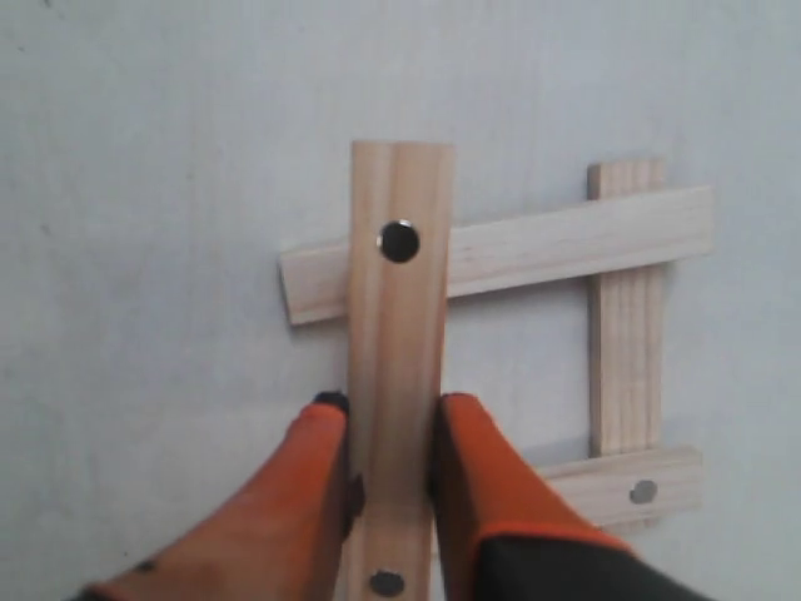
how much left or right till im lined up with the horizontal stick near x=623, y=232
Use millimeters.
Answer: I need to move sideways to line up with the horizontal stick near x=623, y=232, and the move is 60 mm right.
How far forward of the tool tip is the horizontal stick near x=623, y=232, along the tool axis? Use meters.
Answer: Ignoring sideways offset, the horizontal stick near x=623, y=232 is ahead of the fingertips along the tool axis by 0.054 m.
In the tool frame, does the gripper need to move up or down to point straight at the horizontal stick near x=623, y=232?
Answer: For pointing at the horizontal stick near x=623, y=232, the required vertical shift in the gripper's frame is up.
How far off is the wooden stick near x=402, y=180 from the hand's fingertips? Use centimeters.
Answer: The wooden stick near x=402, y=180 lies roughly 5.3 cm from the fingertips.
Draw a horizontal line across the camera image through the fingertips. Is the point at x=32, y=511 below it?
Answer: Yes.
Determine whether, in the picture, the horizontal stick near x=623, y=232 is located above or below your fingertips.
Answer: The horizontal stick near x=623, y=232 appears above the fingertips in the picture.
